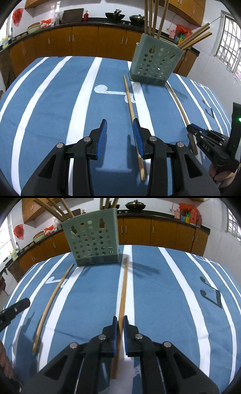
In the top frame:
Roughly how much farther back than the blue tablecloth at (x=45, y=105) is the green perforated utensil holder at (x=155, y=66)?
Just about 86 mm.

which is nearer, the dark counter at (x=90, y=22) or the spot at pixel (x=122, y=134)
I'd say the spot at pixel (x=122, y=134).

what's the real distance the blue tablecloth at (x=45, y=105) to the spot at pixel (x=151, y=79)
approx 298 mm

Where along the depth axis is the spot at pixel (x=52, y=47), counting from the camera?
Its depth is about 993 mm.

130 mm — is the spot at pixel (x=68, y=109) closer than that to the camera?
no

